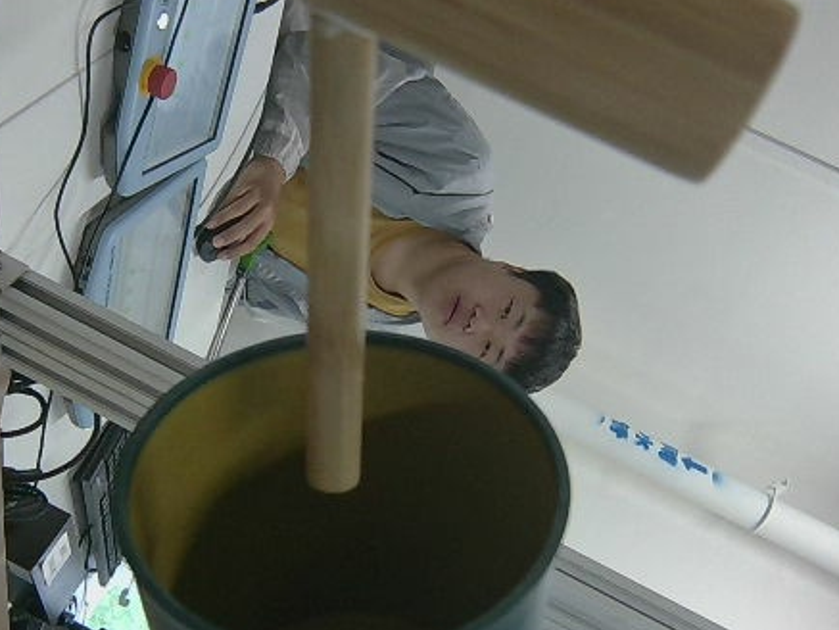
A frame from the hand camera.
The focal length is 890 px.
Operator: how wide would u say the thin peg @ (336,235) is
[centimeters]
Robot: 1.0 centimeters
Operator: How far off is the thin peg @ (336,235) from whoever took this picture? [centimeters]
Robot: 14.2 centimeters
